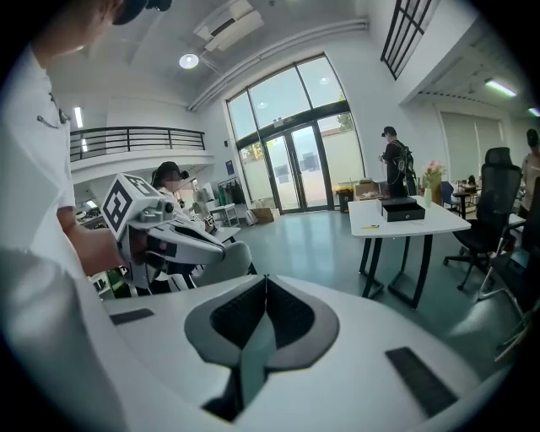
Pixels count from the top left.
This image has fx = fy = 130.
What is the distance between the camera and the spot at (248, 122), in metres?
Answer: 3.609 metres
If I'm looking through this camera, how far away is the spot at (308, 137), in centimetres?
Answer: 308.5 centimetres
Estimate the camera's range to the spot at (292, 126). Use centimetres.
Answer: 308.6 centimetres
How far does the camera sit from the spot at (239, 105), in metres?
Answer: 3.520 metres
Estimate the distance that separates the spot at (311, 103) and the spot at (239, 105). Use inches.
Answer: 95.7 inches
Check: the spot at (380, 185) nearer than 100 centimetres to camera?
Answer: No
